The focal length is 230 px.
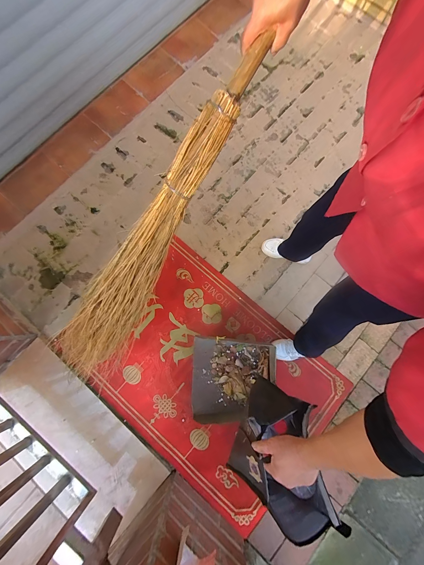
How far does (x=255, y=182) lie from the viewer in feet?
4.203

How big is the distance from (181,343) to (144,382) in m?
0.244

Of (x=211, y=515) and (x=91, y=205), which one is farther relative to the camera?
(x=91, y=205)

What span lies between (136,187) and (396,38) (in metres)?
1.214

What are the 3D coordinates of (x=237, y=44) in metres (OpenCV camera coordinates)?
(0.160, -1.521, 1.491)

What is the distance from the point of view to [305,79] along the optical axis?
56.95 inches

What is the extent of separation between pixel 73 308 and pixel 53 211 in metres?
0.525

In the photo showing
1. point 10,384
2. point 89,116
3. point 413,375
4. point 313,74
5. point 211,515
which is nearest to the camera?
point 413,375

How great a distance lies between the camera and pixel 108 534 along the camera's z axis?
78.4 centimetres

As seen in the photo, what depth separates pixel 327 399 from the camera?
1.058m

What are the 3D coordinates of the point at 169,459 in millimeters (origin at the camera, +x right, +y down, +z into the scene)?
(-191, 789, 1042)

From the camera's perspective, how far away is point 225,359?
3.312 ft

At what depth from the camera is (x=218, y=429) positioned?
1022 mm

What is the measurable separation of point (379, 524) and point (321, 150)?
1.806 m

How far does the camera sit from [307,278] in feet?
3.818

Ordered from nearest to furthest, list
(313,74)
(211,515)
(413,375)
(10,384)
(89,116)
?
(413,375)
(211,515)
(10,384)
(89,116)
(313,74)

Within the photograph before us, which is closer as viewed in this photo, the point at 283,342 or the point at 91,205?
the point at 283,342

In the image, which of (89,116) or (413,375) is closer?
(413,375)

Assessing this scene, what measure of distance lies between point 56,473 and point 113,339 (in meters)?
0.606

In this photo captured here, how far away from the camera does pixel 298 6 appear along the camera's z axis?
1.097 feet

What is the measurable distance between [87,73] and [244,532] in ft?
7.531

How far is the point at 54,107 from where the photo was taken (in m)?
1.202

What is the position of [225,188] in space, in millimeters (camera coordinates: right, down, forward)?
(75, -513, 1275)
